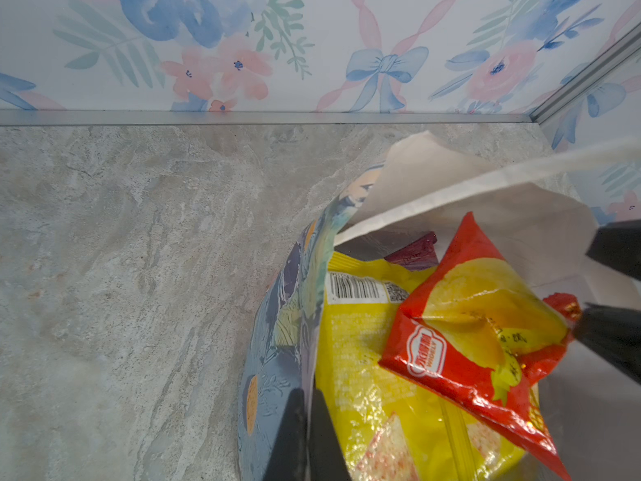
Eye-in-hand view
Tell me if the point at (108, 102) is farther away than the point at (561, 307).
Yes.
Is the point at (580, 295) farther from the camera than the point at (198, 116)?
No.
Depth reading at the point at (258, 421)? Round it.
Approx. 6 inches.
